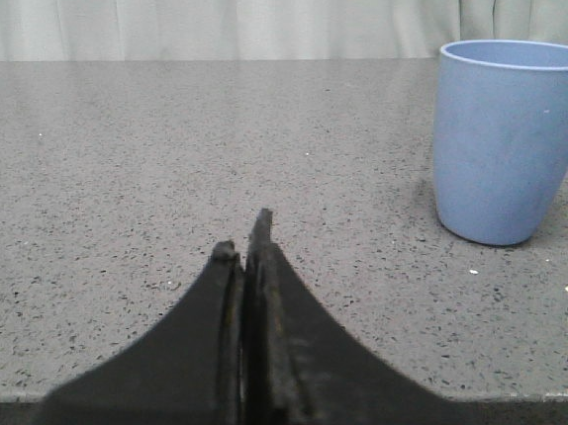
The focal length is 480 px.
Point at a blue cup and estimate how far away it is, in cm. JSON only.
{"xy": [500, 138], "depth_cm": 24.6}
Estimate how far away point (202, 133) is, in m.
0.462
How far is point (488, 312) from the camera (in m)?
0.229
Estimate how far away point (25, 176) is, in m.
0.379
